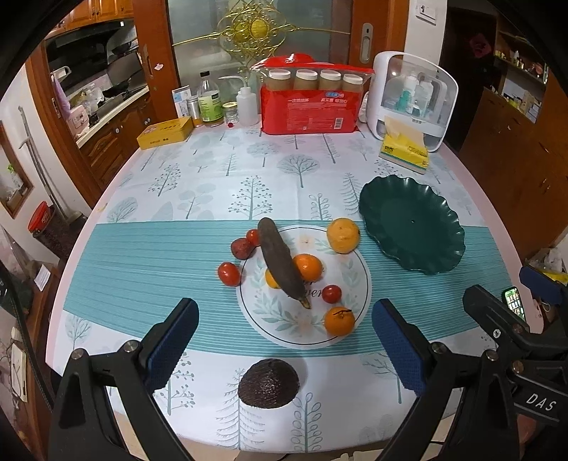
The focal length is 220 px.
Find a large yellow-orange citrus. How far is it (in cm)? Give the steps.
Location: (343, 234)
Edge pixels: (343, 217), (343, 254)
Size in the image = 254 − 217 = 37 px
Real size ≈ 5.4 cm
Depth = focal length × real size / size in the image = 220 × 5.4 / 37 = 32.1 cm
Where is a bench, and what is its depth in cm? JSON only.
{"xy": [220, 177], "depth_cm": 45.9}
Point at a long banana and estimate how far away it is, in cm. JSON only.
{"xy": [282, 264], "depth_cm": 26.6}
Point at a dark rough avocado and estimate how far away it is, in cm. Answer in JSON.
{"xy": [268, 382], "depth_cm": 18.9}
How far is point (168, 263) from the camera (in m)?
0.331
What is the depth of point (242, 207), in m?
0.401
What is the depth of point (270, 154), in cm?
50.6
